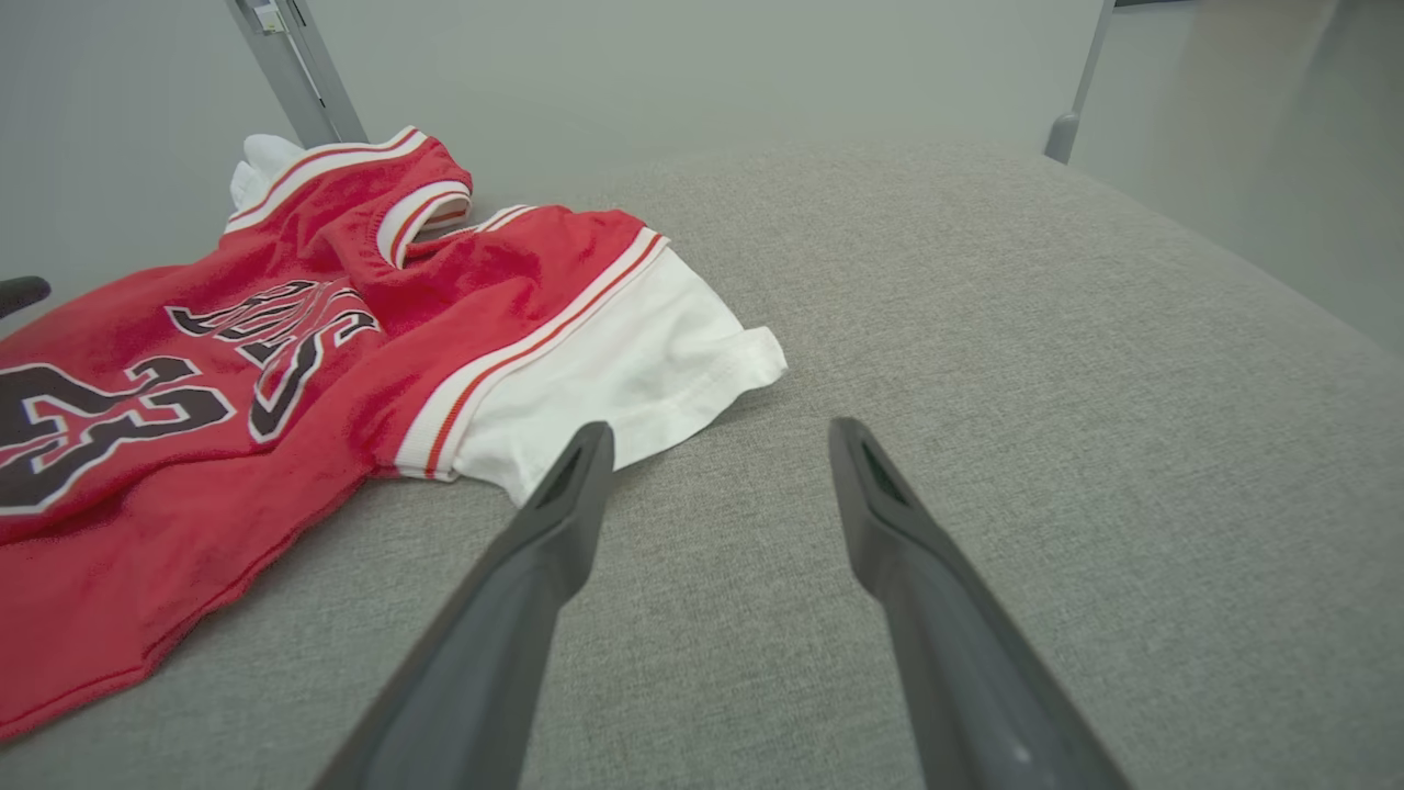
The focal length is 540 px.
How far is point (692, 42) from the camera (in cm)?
64.3
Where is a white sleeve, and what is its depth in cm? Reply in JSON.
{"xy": [660, 360], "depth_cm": 20.2}
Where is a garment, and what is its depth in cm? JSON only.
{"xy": [353, 352], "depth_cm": 21.1}
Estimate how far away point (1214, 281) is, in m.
0.25
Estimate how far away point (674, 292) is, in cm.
23.5
